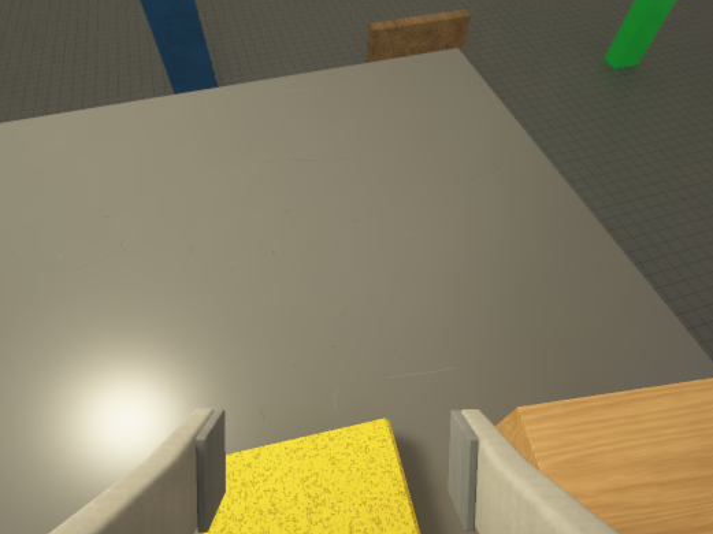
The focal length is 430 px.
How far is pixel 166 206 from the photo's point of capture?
0.340 metres

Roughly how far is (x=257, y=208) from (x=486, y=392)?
214 millimetres

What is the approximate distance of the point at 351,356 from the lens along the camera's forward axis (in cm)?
27.2

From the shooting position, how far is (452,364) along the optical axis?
0.889ft

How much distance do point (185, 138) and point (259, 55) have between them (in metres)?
1.698

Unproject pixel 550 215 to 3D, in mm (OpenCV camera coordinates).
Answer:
(154, -41, 344)

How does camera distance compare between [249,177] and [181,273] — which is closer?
[181,273]

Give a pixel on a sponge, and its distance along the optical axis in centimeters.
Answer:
(311,515), 20.0 centimeters

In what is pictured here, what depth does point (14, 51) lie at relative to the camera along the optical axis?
1.841 meters

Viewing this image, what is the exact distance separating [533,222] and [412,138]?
13.0 cm

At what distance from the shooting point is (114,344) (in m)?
0.273

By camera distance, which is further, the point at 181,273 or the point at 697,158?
the point at 697,158

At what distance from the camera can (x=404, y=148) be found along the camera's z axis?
0.384 m

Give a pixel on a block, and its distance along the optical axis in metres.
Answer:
(667, 456), 0.167 metres

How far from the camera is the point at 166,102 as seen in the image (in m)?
0.415

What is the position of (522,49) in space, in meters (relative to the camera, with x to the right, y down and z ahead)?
(0.733, -0.960, 1.926)

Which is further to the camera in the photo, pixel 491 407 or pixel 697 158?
pixel 697 158

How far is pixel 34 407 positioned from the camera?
250 mm

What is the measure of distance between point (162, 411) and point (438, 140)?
309 millimetres
